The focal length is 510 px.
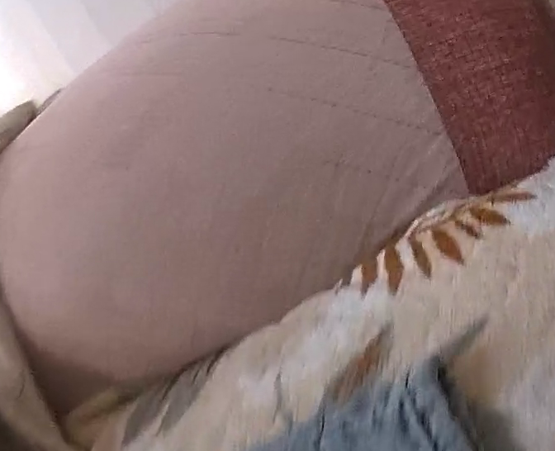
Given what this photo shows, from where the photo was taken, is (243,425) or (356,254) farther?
(356,254)

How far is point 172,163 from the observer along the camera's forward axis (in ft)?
1.046

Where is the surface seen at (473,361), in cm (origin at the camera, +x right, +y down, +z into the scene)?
(8.7, 6.0, 20.9)

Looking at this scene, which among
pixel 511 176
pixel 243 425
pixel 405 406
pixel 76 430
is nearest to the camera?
pixel 405 406

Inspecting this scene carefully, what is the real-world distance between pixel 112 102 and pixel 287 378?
0.222 m

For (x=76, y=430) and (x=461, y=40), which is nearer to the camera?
(x=461, y=40)

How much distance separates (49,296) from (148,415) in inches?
4.43

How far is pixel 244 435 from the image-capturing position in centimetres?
26.0

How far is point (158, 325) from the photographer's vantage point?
34.0 cm

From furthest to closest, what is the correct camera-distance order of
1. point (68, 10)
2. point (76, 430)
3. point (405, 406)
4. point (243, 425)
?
point (68, 10), point (76, 430), point (243, 425), point (405, 406)

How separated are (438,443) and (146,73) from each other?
292 mm

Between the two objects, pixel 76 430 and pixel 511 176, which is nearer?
pixel 511 176

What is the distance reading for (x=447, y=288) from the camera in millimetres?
254

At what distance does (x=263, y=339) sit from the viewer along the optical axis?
318 mm

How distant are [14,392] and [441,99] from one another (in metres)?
0.354

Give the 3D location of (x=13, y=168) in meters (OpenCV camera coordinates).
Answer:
(-0.219, -0.057, 0.377)

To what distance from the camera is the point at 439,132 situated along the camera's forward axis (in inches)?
11.40

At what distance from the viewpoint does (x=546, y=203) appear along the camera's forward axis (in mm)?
257

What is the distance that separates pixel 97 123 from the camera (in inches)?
13.41

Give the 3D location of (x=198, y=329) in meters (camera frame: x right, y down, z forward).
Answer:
(-0.055, 0.067, 0.338)

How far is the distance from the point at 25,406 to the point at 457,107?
1.181ft

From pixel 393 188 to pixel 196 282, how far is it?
0.138 metres

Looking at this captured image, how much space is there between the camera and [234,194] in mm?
314
